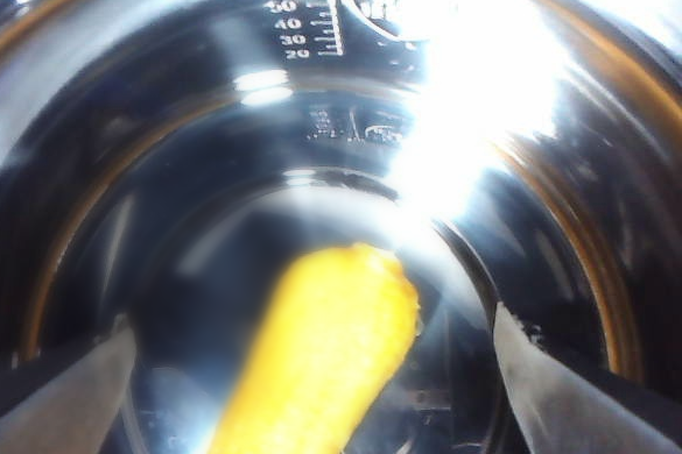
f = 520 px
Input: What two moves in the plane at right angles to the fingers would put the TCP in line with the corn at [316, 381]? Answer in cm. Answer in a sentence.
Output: To center the corn at [316, 381] on the tool axis, the gripper moves 0.0 centimeters left and 0.6 centimeters down.
